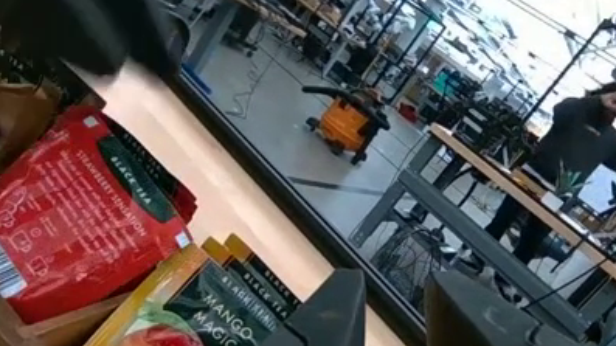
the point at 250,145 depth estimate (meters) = 0.50
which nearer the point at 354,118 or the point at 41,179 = point at 41,179
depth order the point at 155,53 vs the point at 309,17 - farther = point at 309,17
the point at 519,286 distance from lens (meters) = 2.33
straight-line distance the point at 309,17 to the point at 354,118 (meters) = 1.08
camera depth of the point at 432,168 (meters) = 2.85
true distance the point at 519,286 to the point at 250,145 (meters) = 2.20
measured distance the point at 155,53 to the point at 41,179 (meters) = 0.06
